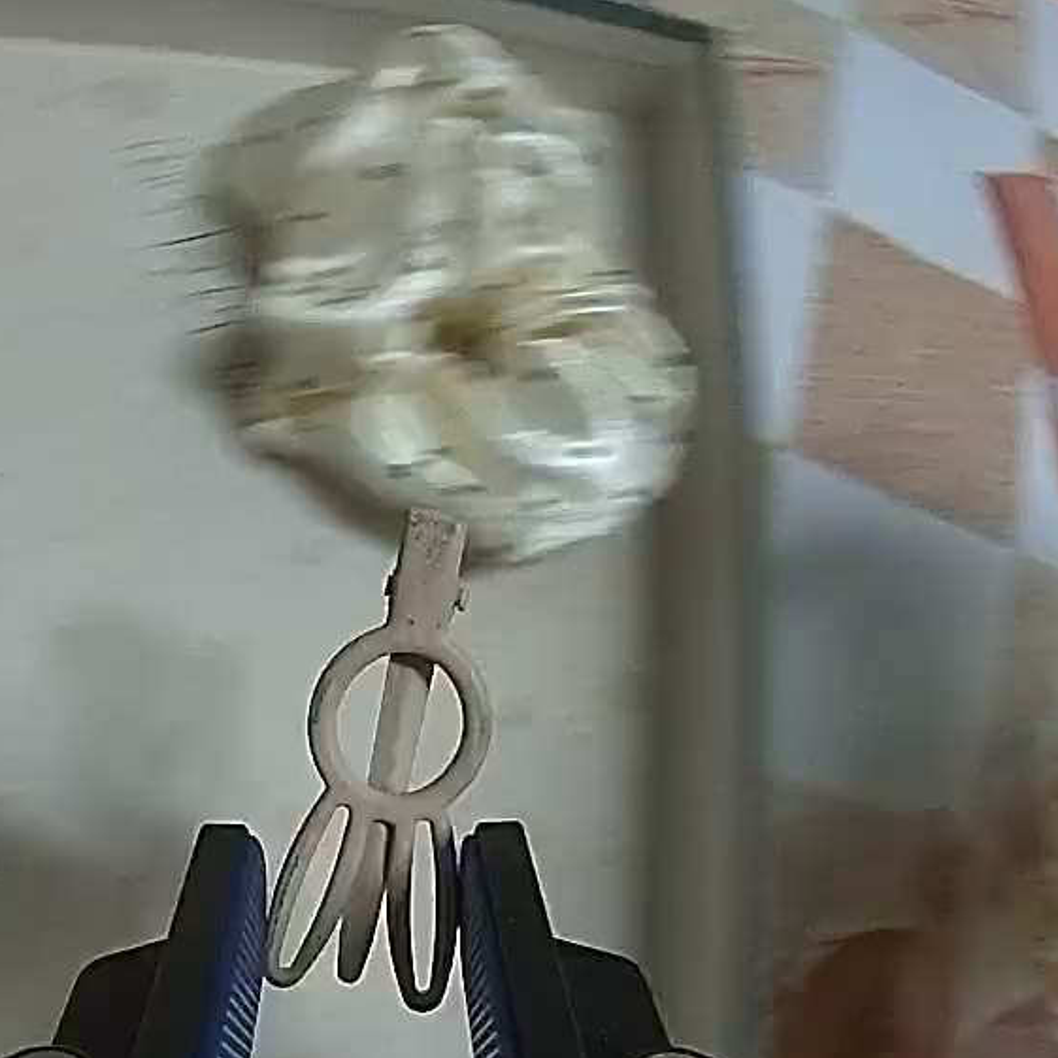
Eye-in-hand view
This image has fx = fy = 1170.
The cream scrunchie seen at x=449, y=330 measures 2.9 in across.
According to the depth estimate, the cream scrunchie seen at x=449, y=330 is 7.6 in from the camera.
